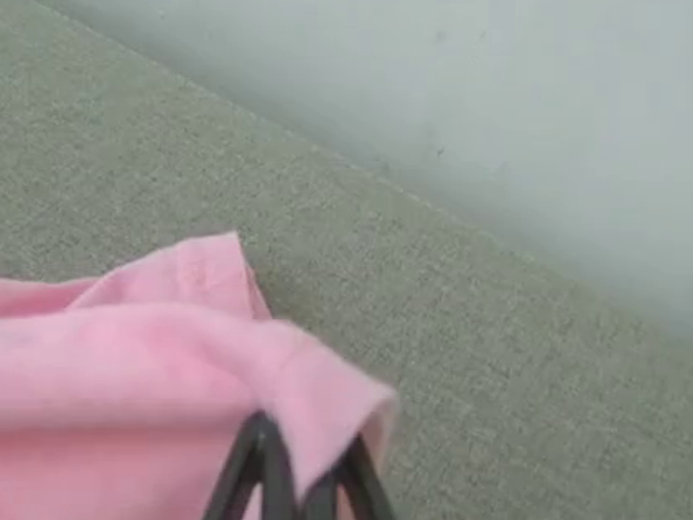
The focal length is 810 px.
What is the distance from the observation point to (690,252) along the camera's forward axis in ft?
1.261

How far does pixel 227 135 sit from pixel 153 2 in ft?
0.557

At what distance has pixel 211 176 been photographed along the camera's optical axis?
30.9cm

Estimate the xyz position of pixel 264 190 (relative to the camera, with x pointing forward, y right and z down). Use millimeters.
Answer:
(308, -32, -26)

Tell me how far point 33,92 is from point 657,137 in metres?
0.258

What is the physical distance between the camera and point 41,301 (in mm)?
237

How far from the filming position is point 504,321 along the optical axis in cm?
28.3

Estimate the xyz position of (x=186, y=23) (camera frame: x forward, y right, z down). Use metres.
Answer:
(0.453, -0.089, -0.129)

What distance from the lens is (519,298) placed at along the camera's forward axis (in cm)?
29.3

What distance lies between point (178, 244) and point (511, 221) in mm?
206

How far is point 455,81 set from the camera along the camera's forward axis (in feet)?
1.271

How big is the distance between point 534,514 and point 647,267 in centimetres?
20.4

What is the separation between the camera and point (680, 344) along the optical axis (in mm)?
293

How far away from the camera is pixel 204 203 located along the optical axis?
11.71 inches

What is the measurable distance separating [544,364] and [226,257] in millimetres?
111

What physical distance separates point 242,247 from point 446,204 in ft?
0.602

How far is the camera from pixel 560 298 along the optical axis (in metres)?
0.298

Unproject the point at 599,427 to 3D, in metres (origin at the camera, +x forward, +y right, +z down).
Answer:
(0.259, 0.080, 0.054)
